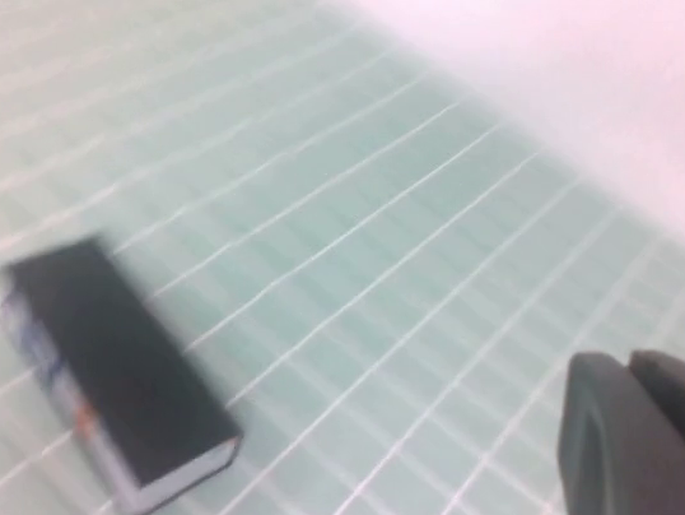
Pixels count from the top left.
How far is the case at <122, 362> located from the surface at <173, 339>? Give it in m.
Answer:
0.033 metres
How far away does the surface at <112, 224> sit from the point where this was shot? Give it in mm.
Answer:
570 millimetres
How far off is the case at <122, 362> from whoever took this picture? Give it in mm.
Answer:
434 millimetres
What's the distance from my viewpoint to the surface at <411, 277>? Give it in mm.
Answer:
614 millimetres
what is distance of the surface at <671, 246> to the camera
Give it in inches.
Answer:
28.8 inches
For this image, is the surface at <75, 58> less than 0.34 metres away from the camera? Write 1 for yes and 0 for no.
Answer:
0
